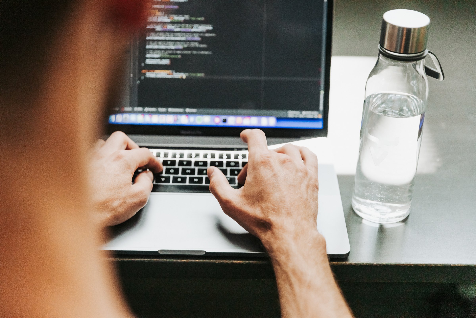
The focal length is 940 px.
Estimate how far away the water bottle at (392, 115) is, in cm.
96.7
